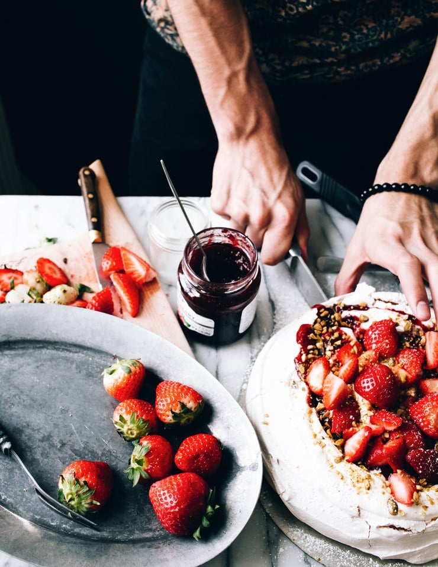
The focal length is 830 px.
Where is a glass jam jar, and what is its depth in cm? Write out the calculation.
Location: (223, 287)
Endpoints: (212, 342), (224, 228)
Apparent size = sqrt((224 - 212)^2 + (342 - 228)^2) = 115 px
Actual size ≈ 10.4 cm
Depth = focal length * actual size / apparent size = 830 * 10.4 / 115 = 75.1 cm
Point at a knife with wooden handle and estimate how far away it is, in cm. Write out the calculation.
Location: (94, 222)
Endpoints: (86, 167), (103, 287)
Apparent size = sqrt((103 - 86)^2 + (287 - 167)^2) = 121 px
Actual size ≈ 12.3 cm
Depth = focal length * actual size / apparent size = 830 * 12.3 / 121 = 84.4 cm
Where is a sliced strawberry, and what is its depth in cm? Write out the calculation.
Location: (126, 292)
Endpoints: (116, 271), (137, 313)
Apparent size = sqrt((137 - 116)^2 + (313 - 271)^2) = 47 px
Actual size ≈ 4.5 cm
Depth = focal length * actual size / apparent size = 830 * 4.5 / 47 = 79.5 cm
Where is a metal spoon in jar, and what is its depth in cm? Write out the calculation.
Location: (189, 223)
Endpoints: (162, 160), (209, 280)
Apparent size = sqrt((209 - 162)^2 + (280 - 160)^2) = 129 px
Actual size ≈ 11.6 cm
Depth = focal length * actual size / apparent size = 830 * 11.6 / 129 = 74.6 cm
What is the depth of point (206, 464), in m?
0.68
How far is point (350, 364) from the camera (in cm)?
71.9
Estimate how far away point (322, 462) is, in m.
0.68
